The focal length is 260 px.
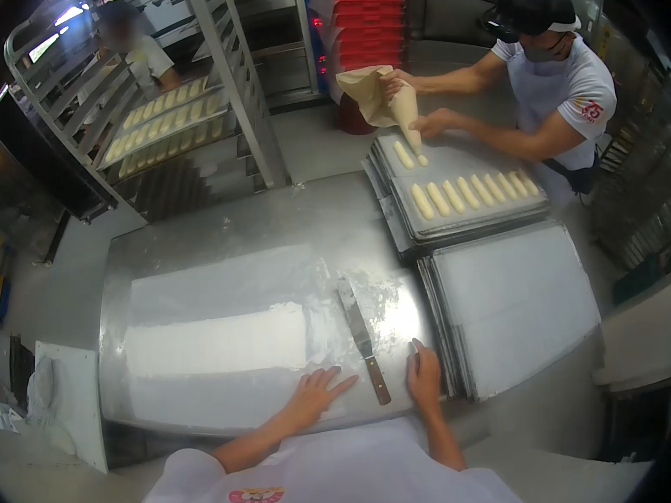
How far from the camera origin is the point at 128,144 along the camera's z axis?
1.668ft

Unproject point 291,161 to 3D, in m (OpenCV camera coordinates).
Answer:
(-0.395, -0.824, 2.280)

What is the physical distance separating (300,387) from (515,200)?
2.247 feet

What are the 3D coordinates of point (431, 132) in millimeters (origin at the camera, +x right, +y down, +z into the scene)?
(261, -314, 614)

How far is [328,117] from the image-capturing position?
6.866 feet

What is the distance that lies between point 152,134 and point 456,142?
32.03 inches

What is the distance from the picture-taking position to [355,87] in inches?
30.23

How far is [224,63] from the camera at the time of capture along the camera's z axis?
0.41 m

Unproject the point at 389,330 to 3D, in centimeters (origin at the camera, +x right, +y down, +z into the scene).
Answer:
(12.7, 18.5, 58.6)

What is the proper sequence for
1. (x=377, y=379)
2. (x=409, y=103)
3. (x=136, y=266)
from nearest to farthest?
(x=377, y=379)
(x=409, y=103)
(x=136, y=266)

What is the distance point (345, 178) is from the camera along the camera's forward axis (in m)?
0.80

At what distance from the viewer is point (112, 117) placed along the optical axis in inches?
20.64

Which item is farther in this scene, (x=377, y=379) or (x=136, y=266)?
(x=136, y=266)

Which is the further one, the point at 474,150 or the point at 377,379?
the point at 474,150

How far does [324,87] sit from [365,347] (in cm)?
230.2

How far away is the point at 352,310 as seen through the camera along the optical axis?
1.931ft

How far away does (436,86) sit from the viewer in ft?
2.02

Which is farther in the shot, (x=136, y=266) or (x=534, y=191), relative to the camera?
(x=136, y=266)

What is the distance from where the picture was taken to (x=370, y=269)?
66.0cm

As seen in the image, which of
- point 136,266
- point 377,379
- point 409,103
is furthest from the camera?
point 136,266

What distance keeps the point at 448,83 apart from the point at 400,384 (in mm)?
825

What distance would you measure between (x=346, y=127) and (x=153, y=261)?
1990 mm

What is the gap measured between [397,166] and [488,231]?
275mm
